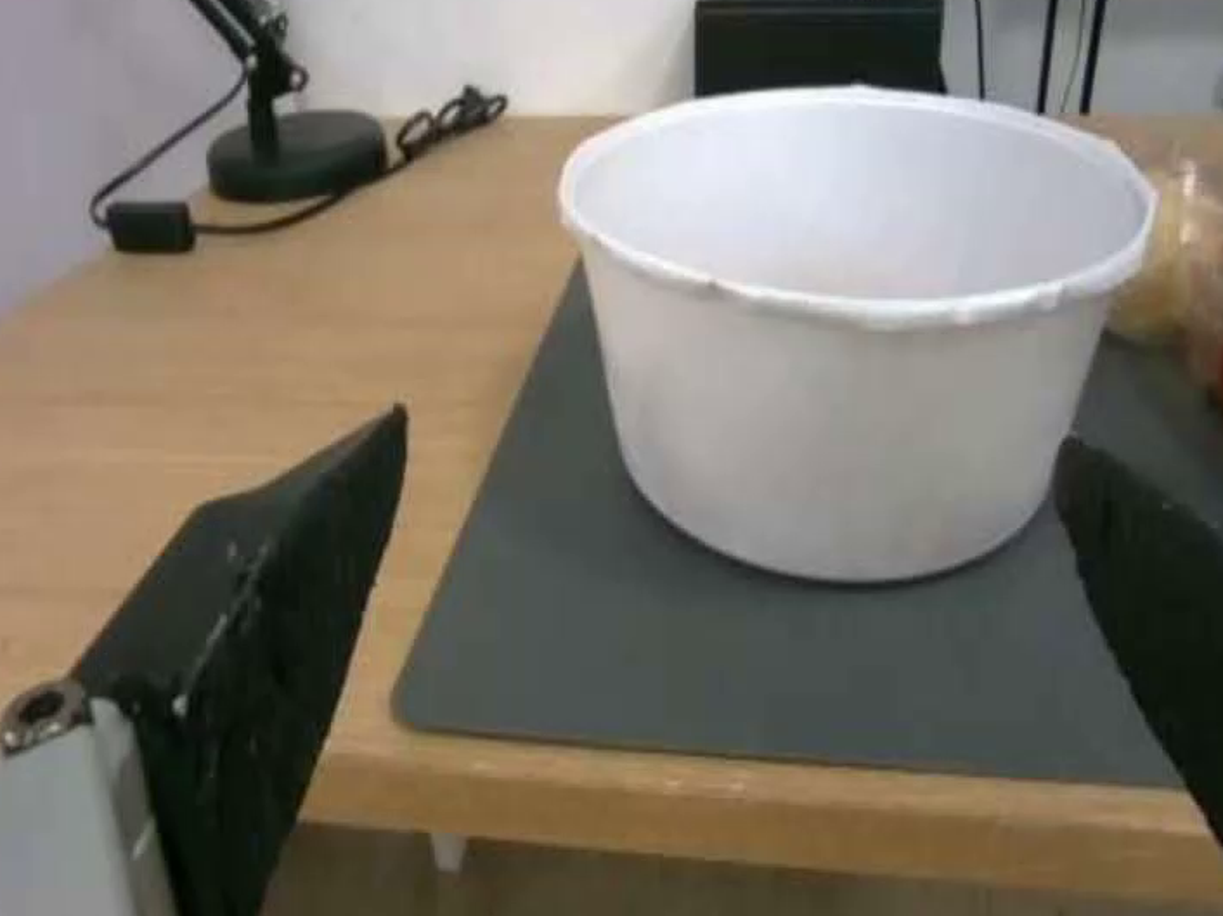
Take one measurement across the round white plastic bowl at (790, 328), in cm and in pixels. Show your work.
True size: about 17.2 cm
Opposite edges: (592, 308), (1093, 359)
Size in the image = sqrt((1093 - 592)^2 + (359 - 308)^2) = 504 px
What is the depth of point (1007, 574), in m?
0.302
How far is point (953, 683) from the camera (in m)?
0.267
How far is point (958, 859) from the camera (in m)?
0.247
